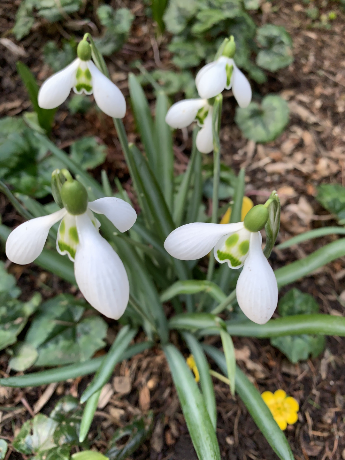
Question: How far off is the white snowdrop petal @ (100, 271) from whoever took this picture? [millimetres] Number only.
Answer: 119

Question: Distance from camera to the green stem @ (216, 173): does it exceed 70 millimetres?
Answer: Yep

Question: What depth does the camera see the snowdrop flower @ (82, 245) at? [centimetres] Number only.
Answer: 12.4

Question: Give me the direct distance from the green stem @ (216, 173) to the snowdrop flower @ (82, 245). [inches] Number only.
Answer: 3.0

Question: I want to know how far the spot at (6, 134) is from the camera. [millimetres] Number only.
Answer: 263

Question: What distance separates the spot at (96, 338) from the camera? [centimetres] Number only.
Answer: 21.7

